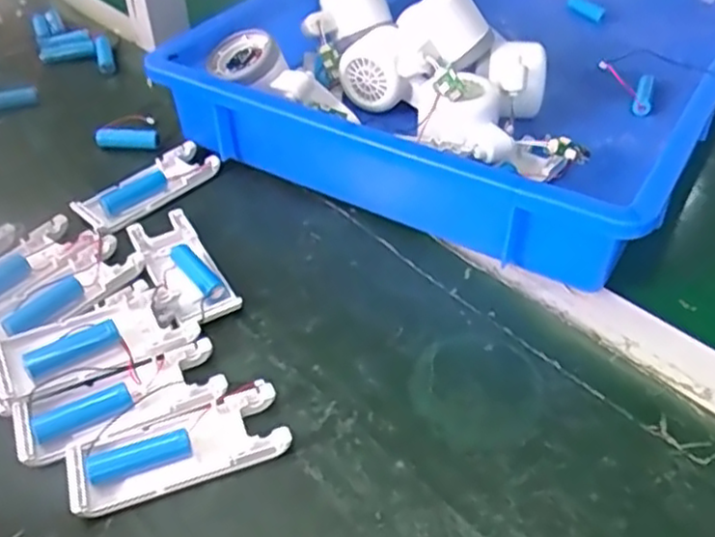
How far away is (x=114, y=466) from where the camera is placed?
334 millimetres

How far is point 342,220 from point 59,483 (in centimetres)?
23.7

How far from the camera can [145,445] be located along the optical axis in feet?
1.111

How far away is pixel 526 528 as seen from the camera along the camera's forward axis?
321mm

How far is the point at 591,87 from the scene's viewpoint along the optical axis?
0.593 m

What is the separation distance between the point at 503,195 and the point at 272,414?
0.573 feet

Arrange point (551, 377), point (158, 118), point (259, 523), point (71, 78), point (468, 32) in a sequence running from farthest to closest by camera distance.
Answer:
point (71, 78)
point (158, 118)
point (468, 32)
point (551, 377)
point (259, 523)

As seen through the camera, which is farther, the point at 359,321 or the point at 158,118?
the point at 158,118

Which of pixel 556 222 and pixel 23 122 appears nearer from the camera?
pixel 556 222

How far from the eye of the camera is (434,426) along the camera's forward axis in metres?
0.361

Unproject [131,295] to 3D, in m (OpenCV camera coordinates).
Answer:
(-0.135, 0.016, 0.414)

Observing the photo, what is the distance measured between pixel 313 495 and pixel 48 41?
516 millimetres

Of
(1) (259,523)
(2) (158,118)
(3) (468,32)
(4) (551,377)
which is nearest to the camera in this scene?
(1) (259,523)

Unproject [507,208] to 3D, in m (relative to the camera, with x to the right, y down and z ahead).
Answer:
(0.085, -0.034, 0.392)

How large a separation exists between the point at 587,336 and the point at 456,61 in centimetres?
23.8

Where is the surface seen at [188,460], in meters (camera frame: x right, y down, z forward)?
(-0.085, 0.096, 0.346)

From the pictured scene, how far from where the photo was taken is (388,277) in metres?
0.442

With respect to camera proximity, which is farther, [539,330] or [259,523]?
[539,330]

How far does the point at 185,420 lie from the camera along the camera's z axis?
14.15 inches

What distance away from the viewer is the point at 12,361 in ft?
1.189

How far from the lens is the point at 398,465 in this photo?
1.133 ft

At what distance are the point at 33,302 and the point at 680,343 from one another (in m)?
0.383

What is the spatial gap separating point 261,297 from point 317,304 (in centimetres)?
3.5
